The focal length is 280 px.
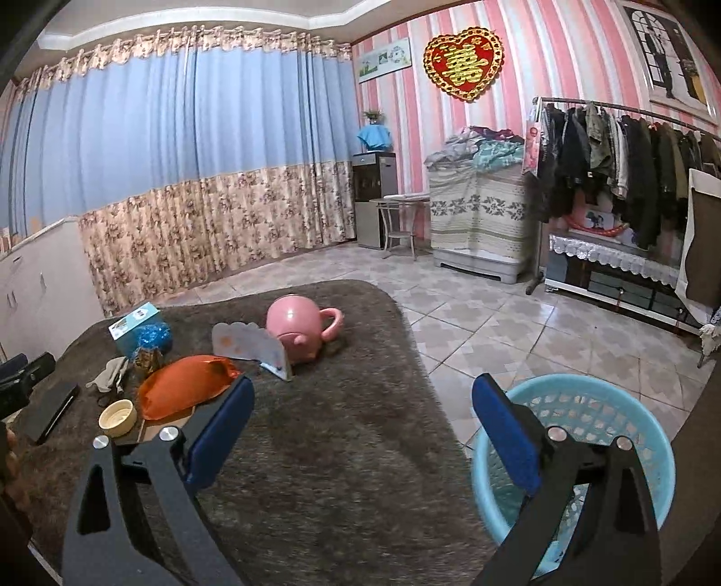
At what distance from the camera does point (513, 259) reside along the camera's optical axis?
1.761 m

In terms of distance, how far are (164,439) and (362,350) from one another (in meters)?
0.307

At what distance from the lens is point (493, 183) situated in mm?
1637

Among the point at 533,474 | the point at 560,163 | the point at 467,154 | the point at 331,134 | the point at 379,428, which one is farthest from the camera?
the point at 331,134

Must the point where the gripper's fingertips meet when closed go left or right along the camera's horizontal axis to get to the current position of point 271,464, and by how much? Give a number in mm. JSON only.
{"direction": "left", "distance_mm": 83}

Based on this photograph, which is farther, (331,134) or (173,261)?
(331,134)

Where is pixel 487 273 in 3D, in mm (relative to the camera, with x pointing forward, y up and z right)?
(1914, 162, 926)

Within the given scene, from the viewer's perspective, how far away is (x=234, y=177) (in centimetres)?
221.7

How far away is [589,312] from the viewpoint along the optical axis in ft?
4.356

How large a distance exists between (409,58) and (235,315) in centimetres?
303.4

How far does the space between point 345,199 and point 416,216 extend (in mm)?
874

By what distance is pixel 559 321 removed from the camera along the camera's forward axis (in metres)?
1.293

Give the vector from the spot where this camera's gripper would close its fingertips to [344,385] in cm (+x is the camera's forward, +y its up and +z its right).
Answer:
(17.0, -6.4, -2.1)

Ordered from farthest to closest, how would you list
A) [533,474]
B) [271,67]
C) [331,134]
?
[331,134], [271,67], [533,474]

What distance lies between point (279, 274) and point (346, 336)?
2131mm

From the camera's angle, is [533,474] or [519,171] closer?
[533,474]

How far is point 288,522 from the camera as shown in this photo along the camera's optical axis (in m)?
0.155

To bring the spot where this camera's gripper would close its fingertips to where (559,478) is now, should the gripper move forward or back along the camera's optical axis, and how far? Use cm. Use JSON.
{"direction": "back", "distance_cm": 8.4}

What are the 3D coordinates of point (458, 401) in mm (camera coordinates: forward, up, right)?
(900, -375, 339)

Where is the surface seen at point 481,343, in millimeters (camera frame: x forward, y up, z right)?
(1210, -223, 554)

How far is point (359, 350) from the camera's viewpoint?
35.8 centimetres

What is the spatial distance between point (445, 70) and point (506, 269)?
194.7 cm

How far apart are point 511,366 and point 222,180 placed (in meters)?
2.585

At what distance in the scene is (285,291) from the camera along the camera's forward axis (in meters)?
0.535

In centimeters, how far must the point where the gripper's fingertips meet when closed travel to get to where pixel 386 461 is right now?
13.3

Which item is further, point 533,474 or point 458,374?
point 458,374

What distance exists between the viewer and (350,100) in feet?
8.814
